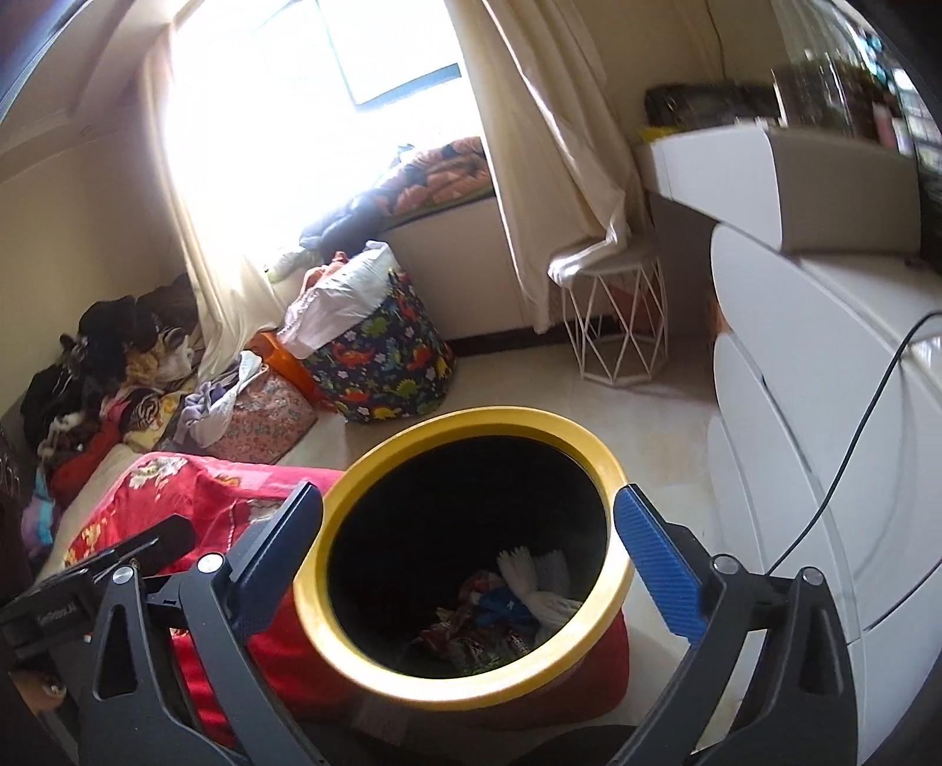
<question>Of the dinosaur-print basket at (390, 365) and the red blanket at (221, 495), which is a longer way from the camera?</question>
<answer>dinosaur-print basket</answer>
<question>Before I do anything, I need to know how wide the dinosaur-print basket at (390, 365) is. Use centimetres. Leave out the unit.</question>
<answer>50.4</answer>
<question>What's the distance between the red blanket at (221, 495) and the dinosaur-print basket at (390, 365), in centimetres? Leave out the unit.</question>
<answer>87.2</answer>
